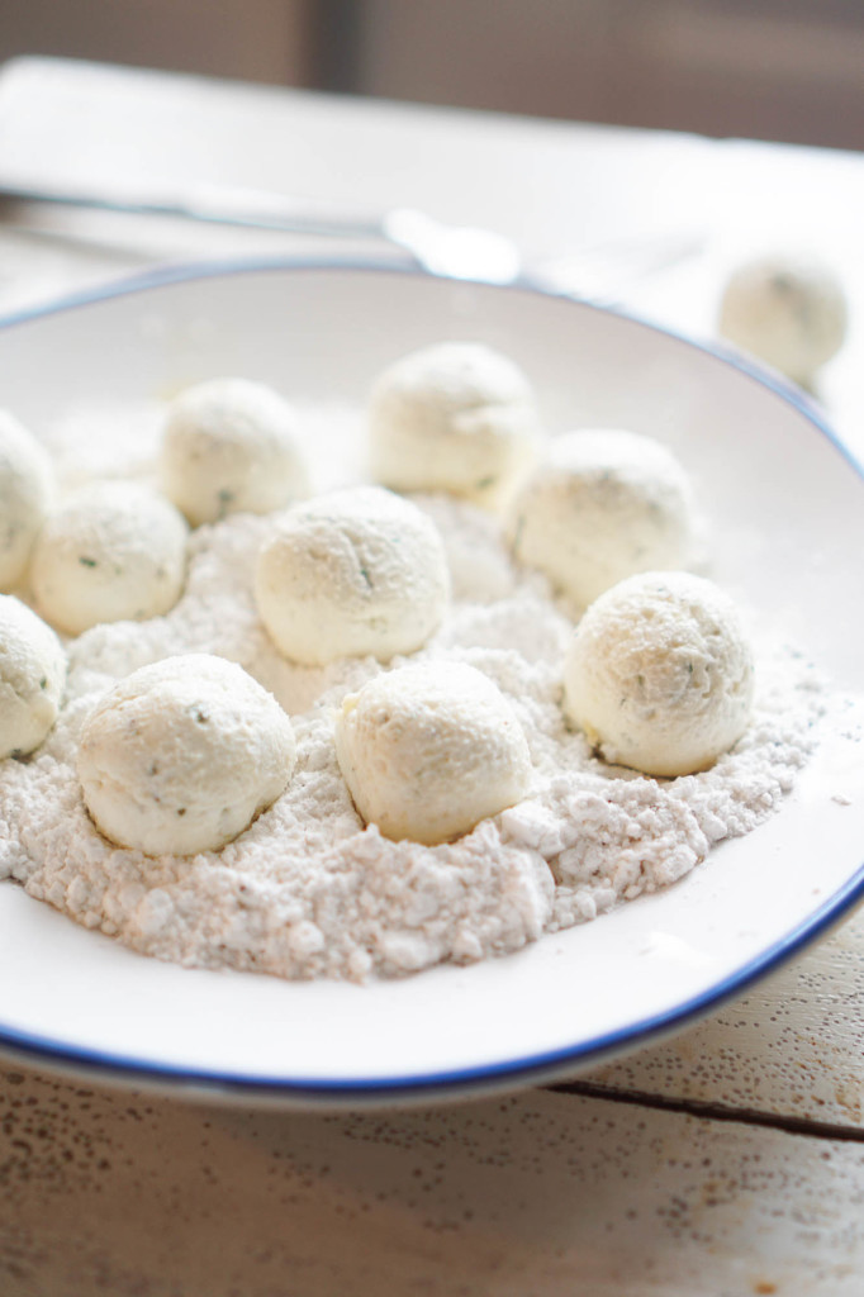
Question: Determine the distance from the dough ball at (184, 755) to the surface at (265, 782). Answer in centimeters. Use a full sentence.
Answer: The estimated distance from the surface at (265, 782) to the dough ball at (184, 755) is 1.7 cm.

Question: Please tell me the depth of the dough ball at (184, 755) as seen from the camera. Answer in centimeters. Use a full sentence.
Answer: The distance between the camera and the dough ball at (184, 755) comes out to 31.5 cm.

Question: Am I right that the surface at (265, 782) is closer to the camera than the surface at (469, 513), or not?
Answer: yes

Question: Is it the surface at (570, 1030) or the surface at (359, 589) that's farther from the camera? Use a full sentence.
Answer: Of the two, the surface at (570, 1030) and the surface at (359, 589), the farther is the surface at (359, 589).

